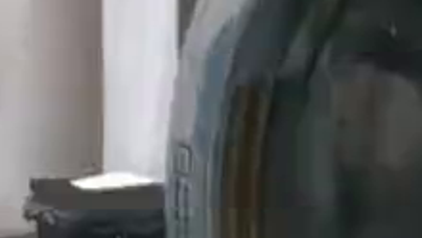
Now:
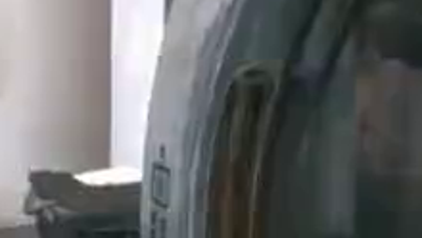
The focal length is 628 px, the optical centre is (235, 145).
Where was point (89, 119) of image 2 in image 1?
[79, 130]
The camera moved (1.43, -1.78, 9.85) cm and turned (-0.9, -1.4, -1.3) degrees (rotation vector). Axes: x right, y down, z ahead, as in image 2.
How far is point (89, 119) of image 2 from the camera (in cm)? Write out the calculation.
In image 1: (79, 130)
Lens distortion: small
Without the rotation = (79, 130) rotated by (0.9, 1.4, 1.3) degrees = (96, 117)
Disparity in x = 96 - 89 = 7 px, too small to triangulate
Depth by eye: about 324.2 cm
